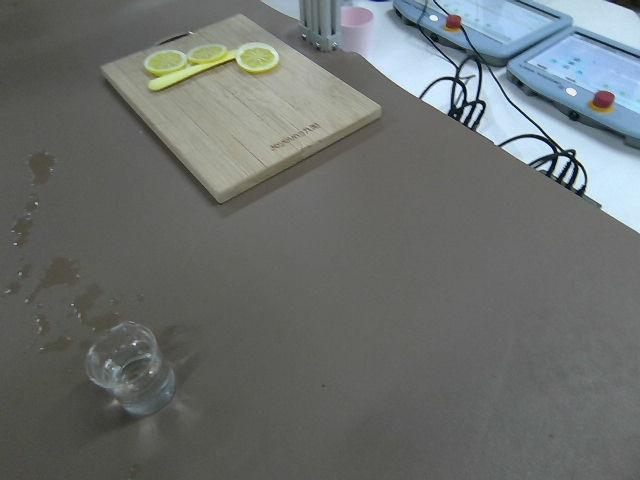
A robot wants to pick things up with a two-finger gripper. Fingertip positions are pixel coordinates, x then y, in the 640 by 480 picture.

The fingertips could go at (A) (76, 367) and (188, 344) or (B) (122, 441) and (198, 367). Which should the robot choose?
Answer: A

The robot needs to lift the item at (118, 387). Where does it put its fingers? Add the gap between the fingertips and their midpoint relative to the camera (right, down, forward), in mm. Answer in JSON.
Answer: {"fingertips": [[89, 399], [172, 334]], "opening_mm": 73, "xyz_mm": [-146, 98, 356]}

